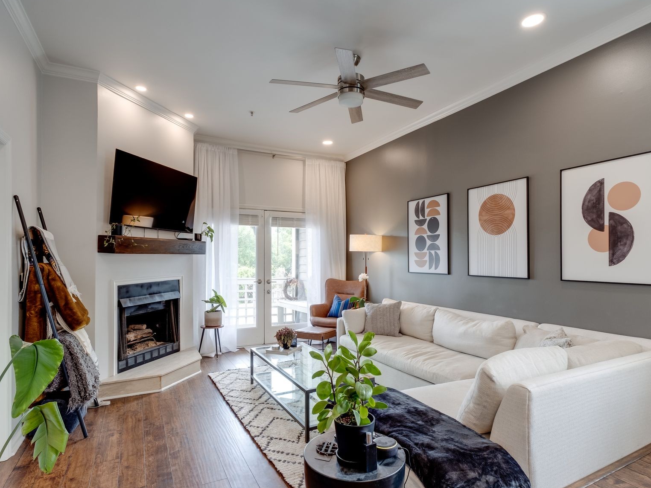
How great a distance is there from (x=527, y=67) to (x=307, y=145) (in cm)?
307

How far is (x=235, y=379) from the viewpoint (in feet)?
13.0

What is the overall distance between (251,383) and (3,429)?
1914 millimetres

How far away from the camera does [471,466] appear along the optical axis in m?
1.48

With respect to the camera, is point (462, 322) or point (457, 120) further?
point (457, 120)

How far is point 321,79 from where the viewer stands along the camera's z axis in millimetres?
3708

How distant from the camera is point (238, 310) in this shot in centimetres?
539

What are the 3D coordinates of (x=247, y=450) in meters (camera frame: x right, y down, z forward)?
(-0.52, 1.39, 2.53)

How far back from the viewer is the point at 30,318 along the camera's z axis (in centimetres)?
271

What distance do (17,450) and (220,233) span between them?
10.3 ft

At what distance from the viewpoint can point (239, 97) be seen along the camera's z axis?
406 cm

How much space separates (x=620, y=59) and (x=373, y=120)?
7.97ft

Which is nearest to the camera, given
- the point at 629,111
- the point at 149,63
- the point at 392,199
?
the point at 629,111

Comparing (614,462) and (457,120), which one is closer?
(614,462)

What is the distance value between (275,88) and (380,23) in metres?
1.37

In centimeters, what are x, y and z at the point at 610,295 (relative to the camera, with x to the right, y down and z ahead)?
(215, 39, 284)

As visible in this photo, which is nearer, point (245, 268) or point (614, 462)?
point (614, 462)

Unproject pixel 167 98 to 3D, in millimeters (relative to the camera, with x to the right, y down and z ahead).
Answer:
(-1635, -1508, 4075)

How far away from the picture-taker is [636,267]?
8.89 ft

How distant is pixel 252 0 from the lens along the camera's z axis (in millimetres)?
2573

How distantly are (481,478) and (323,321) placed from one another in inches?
145

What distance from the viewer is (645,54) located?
2717 millimetres

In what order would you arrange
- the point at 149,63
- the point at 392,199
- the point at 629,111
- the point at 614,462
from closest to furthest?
the point at 614,462 → the point at 629,111 → the point at 149,63 → the point at 392,199
